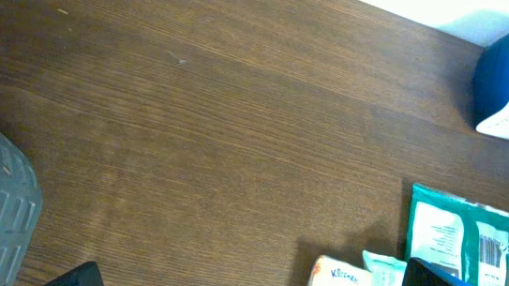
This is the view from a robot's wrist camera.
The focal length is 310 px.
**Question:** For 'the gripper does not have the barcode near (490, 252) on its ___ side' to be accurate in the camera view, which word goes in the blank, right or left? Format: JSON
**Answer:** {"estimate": "left"}

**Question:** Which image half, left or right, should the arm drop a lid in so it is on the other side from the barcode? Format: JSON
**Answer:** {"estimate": "left"}

